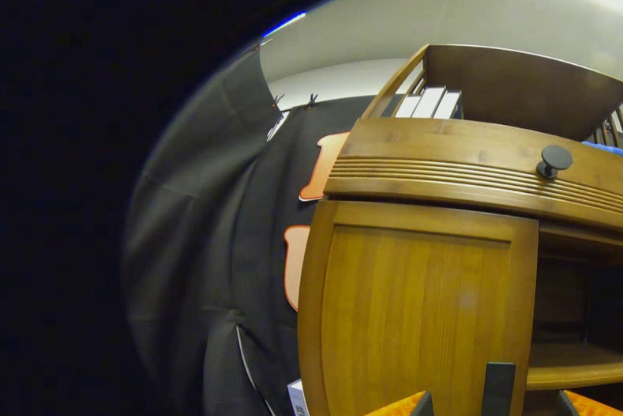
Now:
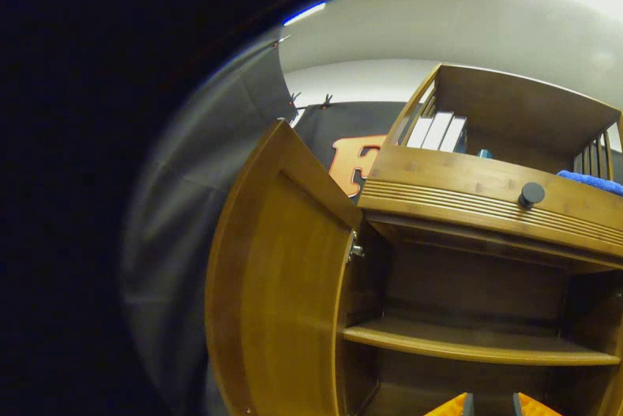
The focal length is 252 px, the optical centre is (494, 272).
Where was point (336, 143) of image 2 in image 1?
[321, 141]
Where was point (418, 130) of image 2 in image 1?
[405, 108]
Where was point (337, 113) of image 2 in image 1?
[323, 111]
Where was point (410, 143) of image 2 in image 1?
[397, 121]
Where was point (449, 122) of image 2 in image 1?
[441, 96]
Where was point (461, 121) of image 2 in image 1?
[455, 95]
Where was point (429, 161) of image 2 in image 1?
[416, 130]
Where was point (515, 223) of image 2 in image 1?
[535, 198]
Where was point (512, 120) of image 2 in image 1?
[512, 100]
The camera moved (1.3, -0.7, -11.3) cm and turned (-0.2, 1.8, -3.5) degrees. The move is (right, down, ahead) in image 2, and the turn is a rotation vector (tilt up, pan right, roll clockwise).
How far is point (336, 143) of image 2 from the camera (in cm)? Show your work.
Same point in image 1: (321, 141)
Lens distortion: too large to triangulate
Depth by eye ≈ 72.4 cm
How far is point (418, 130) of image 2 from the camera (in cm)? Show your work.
Same point in image 1: (405, 108)
Lens distortion: too large to triangulate
Depth by eye ≈ 48.3 cm
